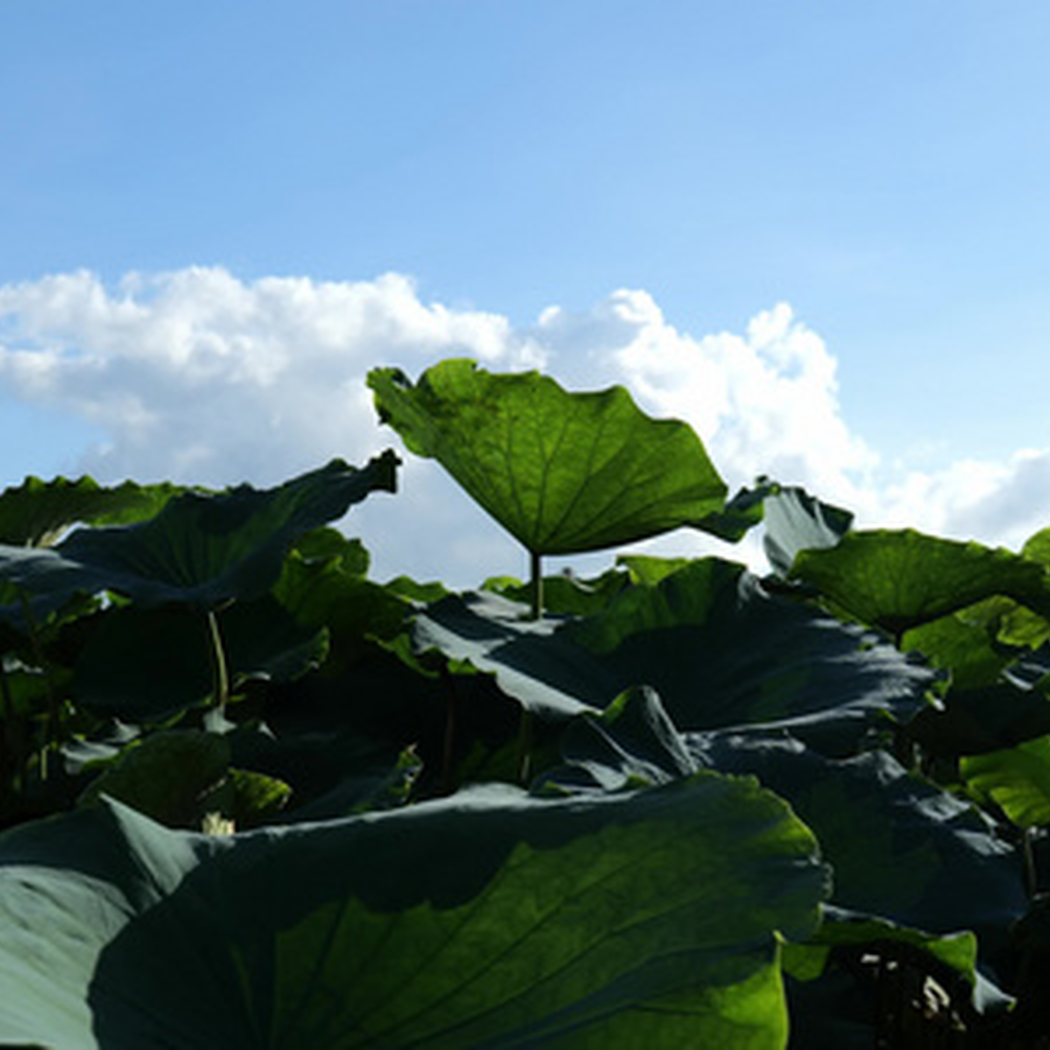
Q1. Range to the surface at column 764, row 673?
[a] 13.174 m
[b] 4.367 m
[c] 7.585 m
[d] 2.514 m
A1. [d]

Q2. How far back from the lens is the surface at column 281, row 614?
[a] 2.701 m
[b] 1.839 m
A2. [a]

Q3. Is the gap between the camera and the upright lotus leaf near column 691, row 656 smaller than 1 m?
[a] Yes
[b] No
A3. [b]

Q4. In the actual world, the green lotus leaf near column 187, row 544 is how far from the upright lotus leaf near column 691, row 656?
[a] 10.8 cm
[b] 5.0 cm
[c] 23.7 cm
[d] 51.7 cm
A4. [d]

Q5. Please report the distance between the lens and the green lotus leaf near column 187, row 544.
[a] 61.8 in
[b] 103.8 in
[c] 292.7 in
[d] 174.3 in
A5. [b]

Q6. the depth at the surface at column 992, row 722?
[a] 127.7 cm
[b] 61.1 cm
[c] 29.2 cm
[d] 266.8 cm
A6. [d]

